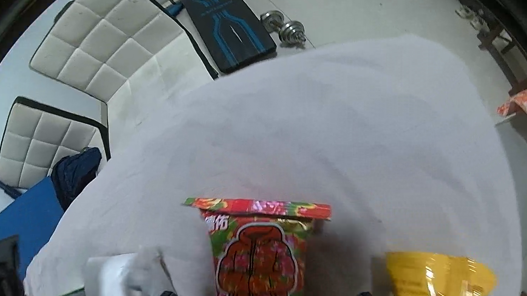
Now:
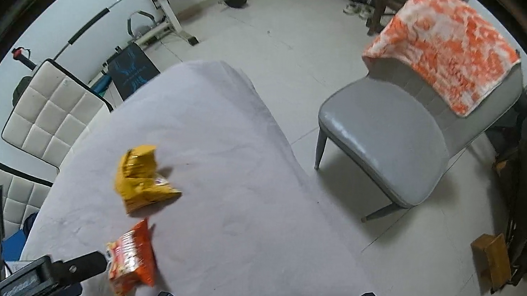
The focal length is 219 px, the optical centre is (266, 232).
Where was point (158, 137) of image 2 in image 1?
[424, 197]
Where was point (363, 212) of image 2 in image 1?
hidden
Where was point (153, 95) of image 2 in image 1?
[400, 81]
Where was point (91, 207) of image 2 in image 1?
hidden
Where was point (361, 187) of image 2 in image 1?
hidden
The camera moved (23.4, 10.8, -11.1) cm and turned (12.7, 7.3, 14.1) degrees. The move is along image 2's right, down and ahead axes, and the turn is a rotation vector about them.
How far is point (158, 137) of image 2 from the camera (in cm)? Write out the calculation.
Match in image 1: (424, 197)
Lens distortion: too large to triangulate
Depth by eye ≈ 25.0 cm
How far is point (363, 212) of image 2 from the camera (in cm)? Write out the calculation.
Match in image 1: hidden, so can't triangulate
Depth by eye ≈ 89.0 cm
